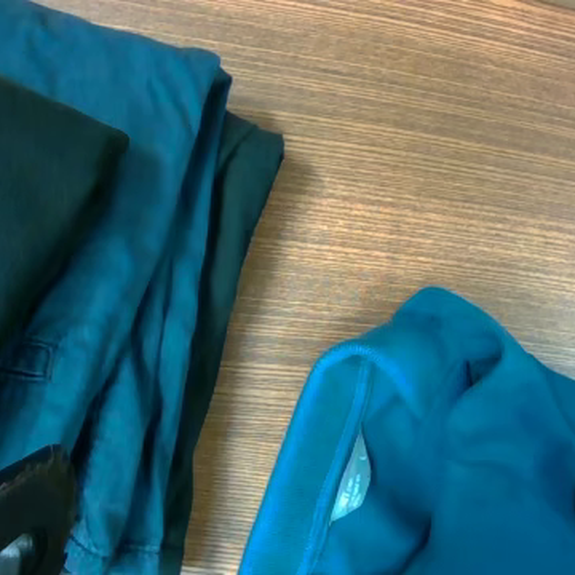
The small label at 355,479 relative to the end effector axis, up/down, as seen from the wrist camera? Reply in plain English. -> The small label at 355,479 is 0.135 metres down.
Need to know: does aligning with the small label at 355,479 require a leftward move of the jaws? -> No
need to line the fingers up with the blue fabric at 479,425, which way, left or right? Reply in plain English. -> The blue fabric at 479,425? right.
would 0.2 metres of forward travel leave the gripper short of the blue fabric at 479,425 -> No
